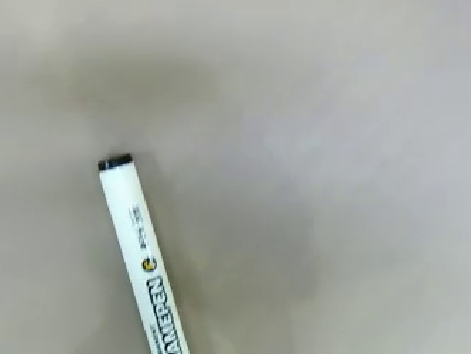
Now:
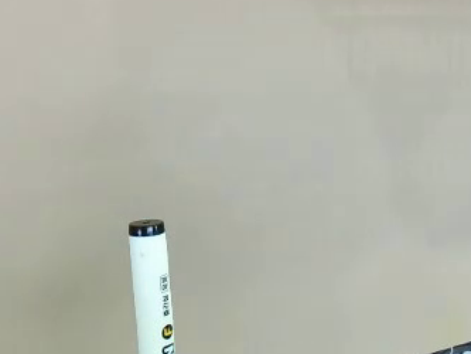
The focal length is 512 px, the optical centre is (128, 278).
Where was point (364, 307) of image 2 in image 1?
out of view
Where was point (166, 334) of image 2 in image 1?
moved
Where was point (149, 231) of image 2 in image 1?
moved
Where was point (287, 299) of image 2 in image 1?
out of view
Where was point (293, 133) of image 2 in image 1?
[457, 327]
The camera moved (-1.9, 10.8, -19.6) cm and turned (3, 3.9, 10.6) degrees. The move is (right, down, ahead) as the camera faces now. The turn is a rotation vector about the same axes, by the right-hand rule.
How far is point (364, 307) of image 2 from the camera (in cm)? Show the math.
Same point in image 1: out of view, so can't triangulate
Estimated depth ≈ 38.5 cm
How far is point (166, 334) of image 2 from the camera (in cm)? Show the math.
Same point in image 1: it moved, so can't triangulate
Estimated depth ≈ 13.2 cm
